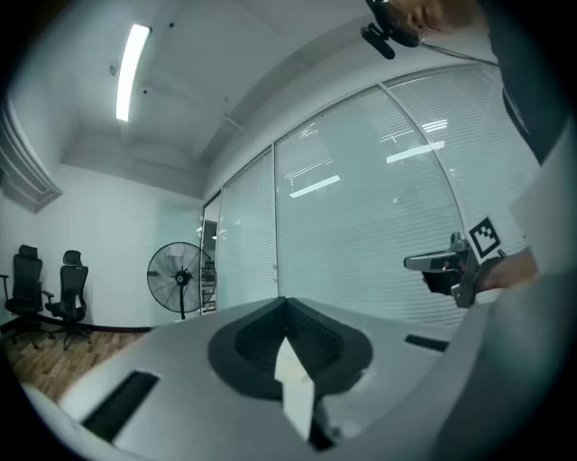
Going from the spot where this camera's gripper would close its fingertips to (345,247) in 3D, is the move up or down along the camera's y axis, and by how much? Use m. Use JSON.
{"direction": "down", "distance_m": 0.039}

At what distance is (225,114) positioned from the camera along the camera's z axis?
1.47 m

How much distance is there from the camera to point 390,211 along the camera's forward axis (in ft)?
1.91

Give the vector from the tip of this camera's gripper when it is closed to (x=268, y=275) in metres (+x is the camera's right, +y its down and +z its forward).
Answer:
(-0.166, 0.298, 0.894)

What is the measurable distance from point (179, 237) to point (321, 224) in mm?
2508

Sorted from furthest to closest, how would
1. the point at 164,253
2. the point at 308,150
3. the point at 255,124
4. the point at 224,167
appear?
the point at 224,167, the point at 255,124, the point at 164,253, the point at 308,150

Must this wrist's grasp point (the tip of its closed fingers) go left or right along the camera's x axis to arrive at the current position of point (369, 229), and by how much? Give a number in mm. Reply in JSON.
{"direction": "right", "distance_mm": 403}

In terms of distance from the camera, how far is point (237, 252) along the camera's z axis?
1347mm

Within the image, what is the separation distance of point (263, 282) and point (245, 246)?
1.359ft

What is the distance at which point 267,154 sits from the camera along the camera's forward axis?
1.35 meters

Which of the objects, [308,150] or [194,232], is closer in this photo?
[308,150]

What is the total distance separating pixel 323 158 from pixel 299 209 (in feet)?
1.32

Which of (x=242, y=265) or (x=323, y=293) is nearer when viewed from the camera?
(x=323, y=293)

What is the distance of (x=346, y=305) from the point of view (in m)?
0.63

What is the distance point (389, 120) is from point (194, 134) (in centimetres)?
301.1

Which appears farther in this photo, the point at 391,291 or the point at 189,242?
the point at 189,242

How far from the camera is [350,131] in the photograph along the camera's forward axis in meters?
0.78

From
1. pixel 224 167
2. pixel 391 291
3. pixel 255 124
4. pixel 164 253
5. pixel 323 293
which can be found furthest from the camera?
pixel 224 167

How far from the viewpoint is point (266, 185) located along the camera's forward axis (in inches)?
48.76

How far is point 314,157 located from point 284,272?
87.2 centimetres

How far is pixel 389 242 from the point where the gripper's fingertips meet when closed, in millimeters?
659

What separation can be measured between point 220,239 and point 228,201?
1.741ft

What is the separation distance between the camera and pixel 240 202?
4.930 ft

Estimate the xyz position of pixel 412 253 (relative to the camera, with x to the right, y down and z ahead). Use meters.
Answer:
(0.563, 0.107, 0.490)

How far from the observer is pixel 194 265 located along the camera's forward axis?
1.34 meters

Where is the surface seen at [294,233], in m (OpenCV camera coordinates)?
(0.038, 0.024, 0.931)

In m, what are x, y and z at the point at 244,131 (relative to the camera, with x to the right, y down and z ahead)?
(-0.722, -1.631, 1.883)
